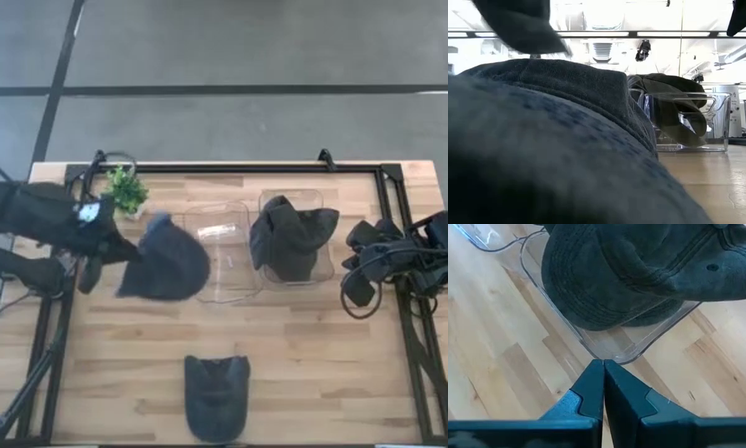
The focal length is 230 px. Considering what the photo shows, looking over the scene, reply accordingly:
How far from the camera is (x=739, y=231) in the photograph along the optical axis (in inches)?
8.90

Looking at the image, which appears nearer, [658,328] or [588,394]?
[588,394]

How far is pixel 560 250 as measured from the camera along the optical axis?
0.224m

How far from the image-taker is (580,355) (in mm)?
329

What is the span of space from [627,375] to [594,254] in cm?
15.2

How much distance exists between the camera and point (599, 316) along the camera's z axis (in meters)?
0.256

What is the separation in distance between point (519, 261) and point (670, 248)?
0.233 metres

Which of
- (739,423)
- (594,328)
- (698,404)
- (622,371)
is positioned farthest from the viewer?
(698,404)

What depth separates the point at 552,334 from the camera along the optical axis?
0.336 m

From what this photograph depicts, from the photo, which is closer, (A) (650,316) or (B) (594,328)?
(B) (594,328)

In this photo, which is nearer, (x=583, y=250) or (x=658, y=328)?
(x=583, y=250)

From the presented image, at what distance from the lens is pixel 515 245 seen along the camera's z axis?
0.361 metres

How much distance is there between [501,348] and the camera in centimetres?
33.6

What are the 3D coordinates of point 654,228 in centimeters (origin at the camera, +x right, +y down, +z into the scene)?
(4.8, -9.0, 19.6)

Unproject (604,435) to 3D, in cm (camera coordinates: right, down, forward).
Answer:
(0.9, 13.2, 31.3)

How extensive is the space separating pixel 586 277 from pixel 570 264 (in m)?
0.020

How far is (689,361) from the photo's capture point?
0.322 metres

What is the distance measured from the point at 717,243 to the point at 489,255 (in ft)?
1.040

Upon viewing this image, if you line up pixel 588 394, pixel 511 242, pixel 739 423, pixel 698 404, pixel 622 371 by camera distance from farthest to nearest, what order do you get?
pixel 511 242
pixel 698 404
pixel 622 371
pixel 588 394
pixel 739 423

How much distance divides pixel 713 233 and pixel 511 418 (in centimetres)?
32.6

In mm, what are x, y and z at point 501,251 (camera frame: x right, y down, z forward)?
(-150, -133, 360)

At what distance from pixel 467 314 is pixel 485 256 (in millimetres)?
95

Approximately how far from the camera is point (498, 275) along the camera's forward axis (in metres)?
0.355
